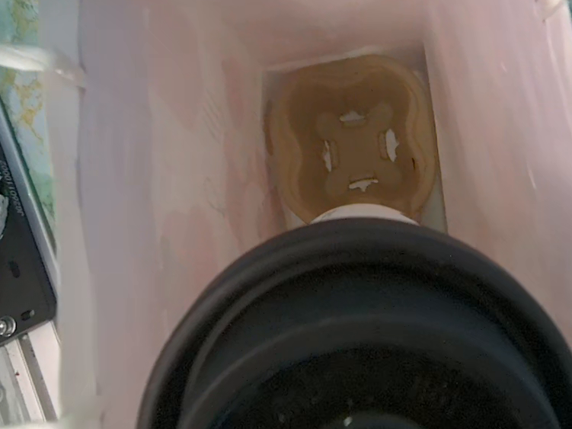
- Please tell me the depth of the point at <19, 185> as seen from the camera.
- 0.418 metres
- Tell me which of the point at <164, 206> and the point at <410, 414> sits nearer to the lens.
- the point at <410, 414>
- Checking: how far is the black round lid at <366, 338> from my camera right now?
- 0.079 metres
